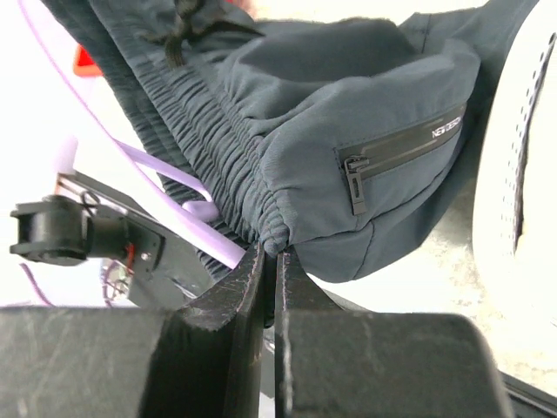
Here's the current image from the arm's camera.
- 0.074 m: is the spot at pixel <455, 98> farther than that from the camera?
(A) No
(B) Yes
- B
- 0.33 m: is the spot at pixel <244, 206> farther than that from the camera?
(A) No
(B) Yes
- A
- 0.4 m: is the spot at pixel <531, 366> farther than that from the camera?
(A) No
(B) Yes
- A
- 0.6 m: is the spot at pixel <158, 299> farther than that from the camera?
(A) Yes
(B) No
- B
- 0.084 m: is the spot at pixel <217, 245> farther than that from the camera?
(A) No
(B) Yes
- B
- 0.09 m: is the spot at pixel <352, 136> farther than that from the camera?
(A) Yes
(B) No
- A
